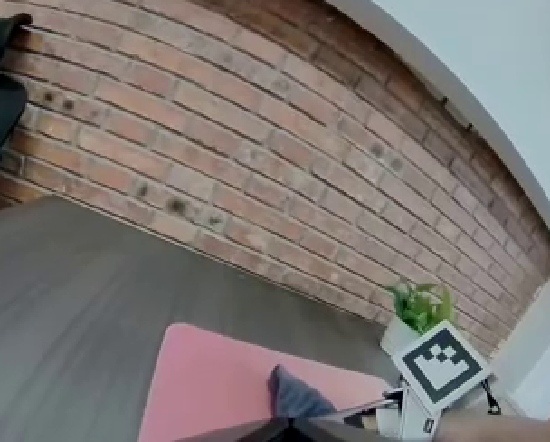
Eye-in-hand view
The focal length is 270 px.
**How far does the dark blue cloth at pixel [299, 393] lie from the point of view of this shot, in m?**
0.28 meters

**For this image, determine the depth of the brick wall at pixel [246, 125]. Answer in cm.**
66 centimeters

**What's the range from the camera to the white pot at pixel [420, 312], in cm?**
63 centimeters

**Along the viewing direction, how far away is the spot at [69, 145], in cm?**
59 centimeters

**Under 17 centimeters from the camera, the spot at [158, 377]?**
no

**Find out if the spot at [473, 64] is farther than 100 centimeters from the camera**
no

